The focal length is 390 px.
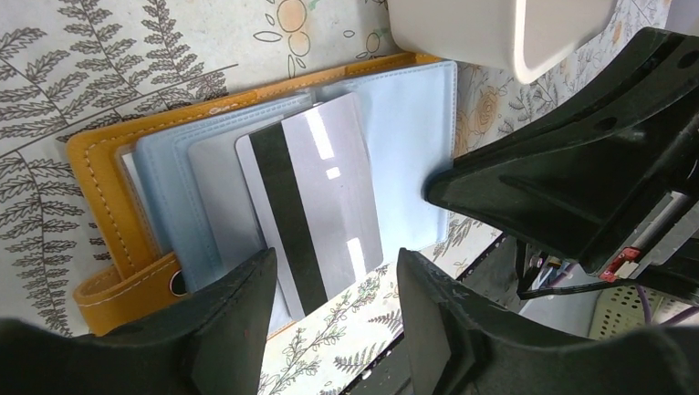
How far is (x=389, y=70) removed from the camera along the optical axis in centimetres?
16.2

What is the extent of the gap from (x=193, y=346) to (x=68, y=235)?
7.2cm

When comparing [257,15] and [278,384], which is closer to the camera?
[257,15]

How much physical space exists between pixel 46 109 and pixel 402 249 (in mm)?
115

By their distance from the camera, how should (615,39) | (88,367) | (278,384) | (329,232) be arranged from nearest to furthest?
(88,367)
(329,232)
(278,384)
(615,39)

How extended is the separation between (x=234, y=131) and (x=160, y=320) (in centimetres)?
6.5

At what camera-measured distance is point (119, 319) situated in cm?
11.2

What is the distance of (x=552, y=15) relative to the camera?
172 millimetres

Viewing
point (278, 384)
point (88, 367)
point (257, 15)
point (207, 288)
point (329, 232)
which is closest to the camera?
point (88, 367)

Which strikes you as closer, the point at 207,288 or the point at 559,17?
the point at 207,288

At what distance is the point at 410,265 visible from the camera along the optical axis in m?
0.122

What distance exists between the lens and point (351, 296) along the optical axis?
0.681 ft

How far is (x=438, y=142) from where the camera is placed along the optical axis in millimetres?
190

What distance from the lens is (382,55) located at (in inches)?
6.93

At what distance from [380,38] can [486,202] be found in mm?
92

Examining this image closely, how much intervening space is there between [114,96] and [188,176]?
0.096 feet

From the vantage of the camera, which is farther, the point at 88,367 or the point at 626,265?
the point at 626,265

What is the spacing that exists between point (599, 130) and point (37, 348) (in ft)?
0.621

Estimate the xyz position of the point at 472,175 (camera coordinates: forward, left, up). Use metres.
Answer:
(0.186, -0.058, 0.010)

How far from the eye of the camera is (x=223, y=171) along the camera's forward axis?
12.5cm

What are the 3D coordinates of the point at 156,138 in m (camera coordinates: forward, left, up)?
(0.109, 0.054, 0.017)

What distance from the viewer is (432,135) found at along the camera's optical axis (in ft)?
0.612

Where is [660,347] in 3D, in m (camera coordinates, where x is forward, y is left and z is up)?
(0.032, -0.026, -0.012)
